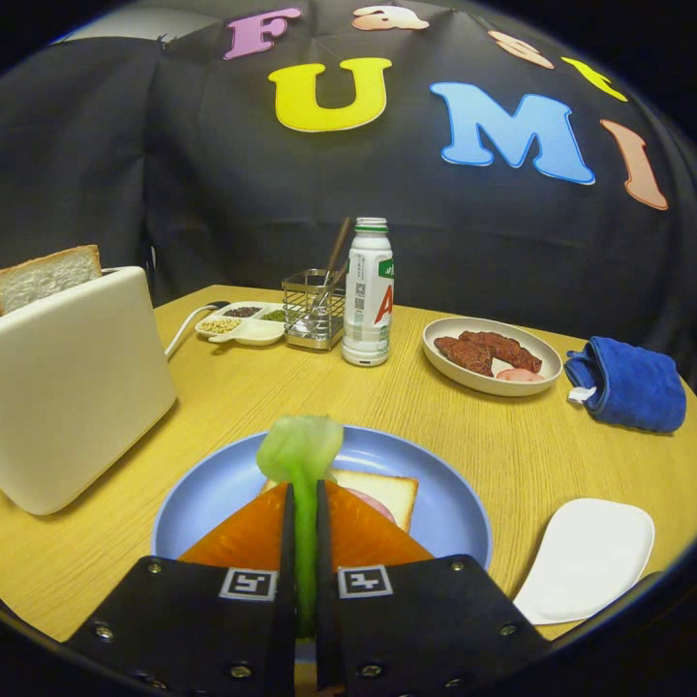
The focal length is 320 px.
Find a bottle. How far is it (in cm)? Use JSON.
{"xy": [369, 262], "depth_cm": 33.5}
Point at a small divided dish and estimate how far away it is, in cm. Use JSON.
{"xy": [257, 332], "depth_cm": 48.1}
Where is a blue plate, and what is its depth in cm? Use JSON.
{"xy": [223, 482], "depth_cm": 20.9}
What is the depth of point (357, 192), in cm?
58.8
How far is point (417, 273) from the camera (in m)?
0.630
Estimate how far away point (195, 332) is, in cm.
51.6
